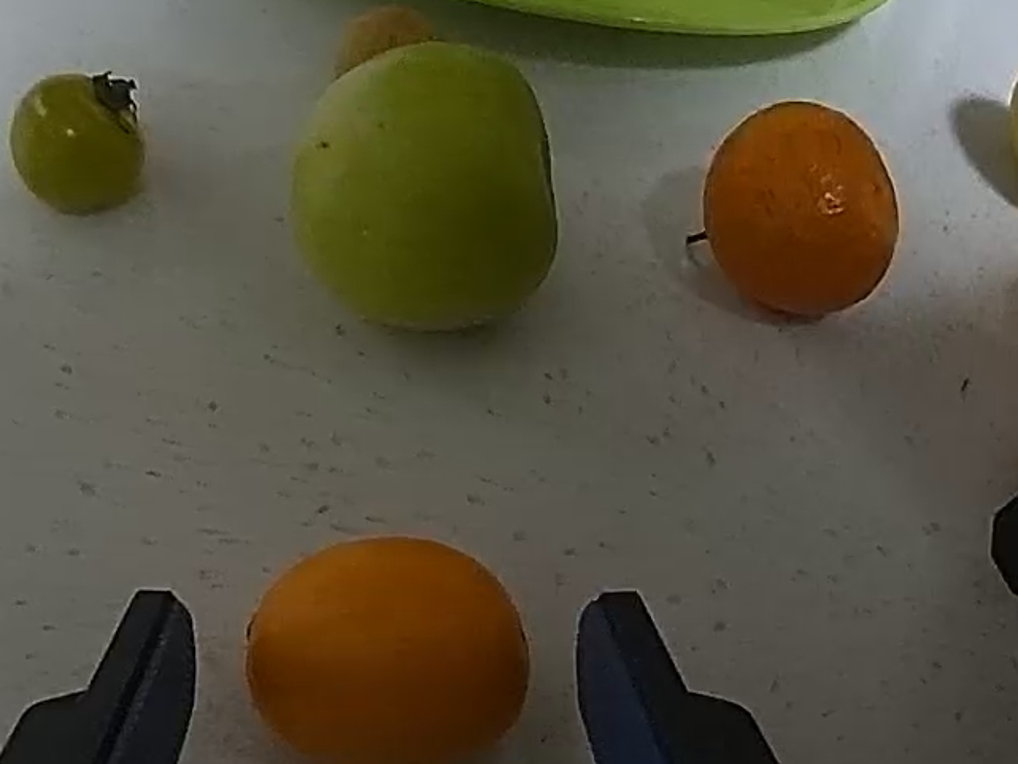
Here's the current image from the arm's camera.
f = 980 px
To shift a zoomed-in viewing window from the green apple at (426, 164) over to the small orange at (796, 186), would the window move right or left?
Right.

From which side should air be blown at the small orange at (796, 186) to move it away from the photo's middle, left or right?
Left.

